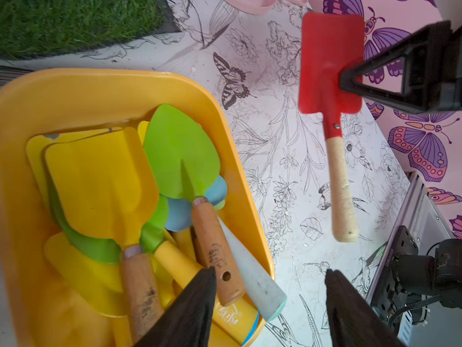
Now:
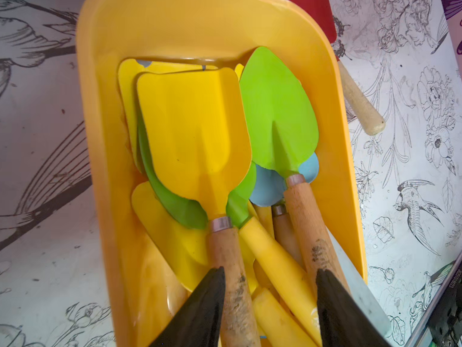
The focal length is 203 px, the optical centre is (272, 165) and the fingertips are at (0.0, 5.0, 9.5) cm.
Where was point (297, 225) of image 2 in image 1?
[199, 238]
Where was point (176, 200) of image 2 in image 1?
[92, 242]
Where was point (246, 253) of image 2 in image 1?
[161, 272]
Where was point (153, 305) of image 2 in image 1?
[78, 343]
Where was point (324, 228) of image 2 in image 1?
[222, 235]
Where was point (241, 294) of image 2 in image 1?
[149, 305]
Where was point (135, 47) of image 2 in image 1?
[41, 126]
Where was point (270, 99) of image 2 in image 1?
[176, 143]
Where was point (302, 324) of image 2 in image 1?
[213, 320]
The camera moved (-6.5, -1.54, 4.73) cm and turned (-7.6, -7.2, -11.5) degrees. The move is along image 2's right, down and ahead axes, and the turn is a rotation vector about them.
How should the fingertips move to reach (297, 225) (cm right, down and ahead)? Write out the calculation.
Match in image 1: (199, 238)
Lens distortion: small
Without the rotation = (199, 238) rotated by (7.6, 7.2, 11.5) degrees = (219, 195)
Shift in x = 219 - 297 = -78 px
Pixels from centre = 219 - 272 = -53 px
Depth = (focal length × move right - pixels from centre × move ahead) / shift = (203 × (-6.5) - (-53) × 4.73) / (-78) = (-1319.5 - (-250.69)) / (-78) = -1068.81 / (-78) = 13.7 cm
Right of the camera ≈ 1.7 cm
Down from the camera ≈ 3.8 cm
Offset = (right, down, depth) - fingertips = (1.7, 3.8, 13.7) - (0.0, 5.0, 9.5) = (1.7, -1.2, 4.2) cm
Would the fingertips close on that exact spot? no
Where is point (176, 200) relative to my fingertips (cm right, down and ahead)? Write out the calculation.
Match in image 1: (92, 242)
Lens distortion: small
Without the rotation = (92, 242) rotated by (7.6, 7.2, 11.5) degrees = (130, 177)
Shift in x = 130 - 176 = -46 px
Pixels from centre = 130 - 272 = -142 px
Depth = (focal length × move right - pixels from centre × move ahead) / shift = (203 × (-6.5) - (-142) × 4.73) / (-46) = (-1319.5 - (-671.66)) / (-46) = -647.84 / (-46) = 14.1 cm
Right of the camera = (x - centre x) × depth / focal length = (176 - 272) × 14.1 / 203 = -6.7 cm
Down from the camera = (y - centre y) × depth / focal length = (200 - 165) × 14.1 / 203 = 2.4 cm
Offset = (right, down, depth) - fingertips = (-6.7, 2.4, 14.1) - (0.0, 5.0, 9.5) = (-6.7, -2.6, 4.6) cm
Would the fingertips close on that exact spot? no
